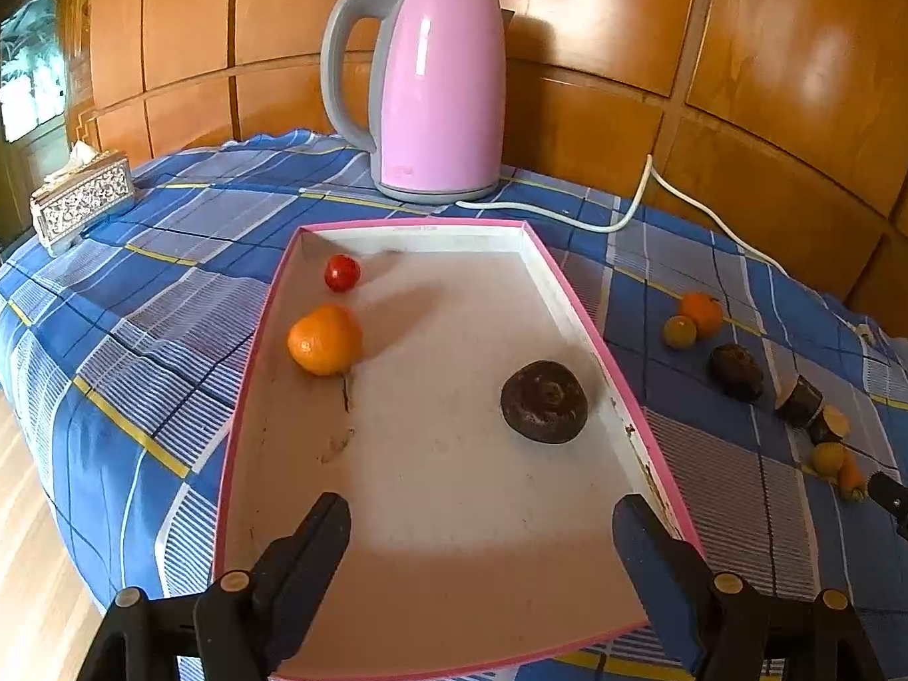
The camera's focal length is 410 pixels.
Seen from the camera, does reaching the cherry tomato near [341, 271] from its left put the hand between the dark round fruit near [544, 401] and the cherry tomato near [341, 271]? Return JSON.
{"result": "no"}

From the camera's view, to catch the dark round fruit near [544, 401] before it topples sideways into the cherry tomato near [341, 271], put the support on its left or right side? Return JSON.
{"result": "left"}

